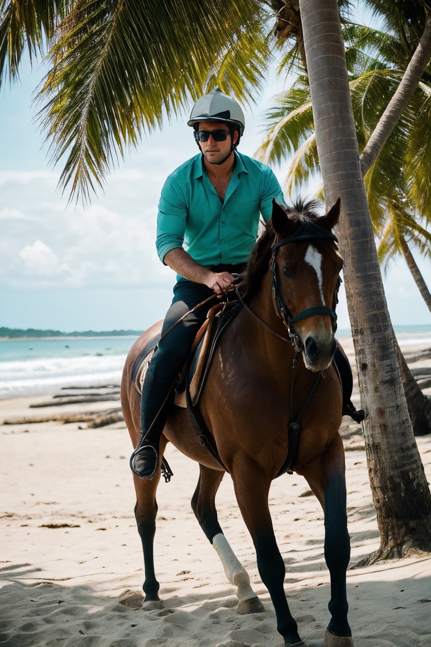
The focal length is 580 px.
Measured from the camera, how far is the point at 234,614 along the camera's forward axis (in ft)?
13.3

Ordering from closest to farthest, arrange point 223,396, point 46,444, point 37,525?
point 223,396 → point 37,525 → point 46,444

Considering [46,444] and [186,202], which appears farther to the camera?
[46,444]

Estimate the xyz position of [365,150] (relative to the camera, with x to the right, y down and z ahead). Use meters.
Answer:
(1.58, -1.82, 6.10)

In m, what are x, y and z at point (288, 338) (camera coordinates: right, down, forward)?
(0.37, 0.07, 3.00)

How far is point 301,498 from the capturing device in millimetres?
8656

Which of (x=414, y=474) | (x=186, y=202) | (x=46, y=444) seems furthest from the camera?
(x=46, y=444)

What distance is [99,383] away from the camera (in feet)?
108

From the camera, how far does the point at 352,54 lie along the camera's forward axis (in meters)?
15.3

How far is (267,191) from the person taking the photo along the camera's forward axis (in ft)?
13.1

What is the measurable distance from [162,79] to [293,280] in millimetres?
5902

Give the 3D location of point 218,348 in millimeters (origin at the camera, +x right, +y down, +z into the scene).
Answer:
(17, 154, 3516)

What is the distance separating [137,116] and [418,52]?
382cm

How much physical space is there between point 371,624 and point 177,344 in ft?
6.66

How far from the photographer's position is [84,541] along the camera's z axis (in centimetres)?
735

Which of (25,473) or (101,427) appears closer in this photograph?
(25,473)

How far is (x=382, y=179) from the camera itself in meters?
14.1

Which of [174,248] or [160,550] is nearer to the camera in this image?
[174,248]

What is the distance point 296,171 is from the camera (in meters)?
13.9

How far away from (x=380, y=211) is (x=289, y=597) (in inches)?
549

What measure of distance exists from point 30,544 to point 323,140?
5.90 m

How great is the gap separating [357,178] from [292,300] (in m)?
2.59

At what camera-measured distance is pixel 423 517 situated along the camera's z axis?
183 inches
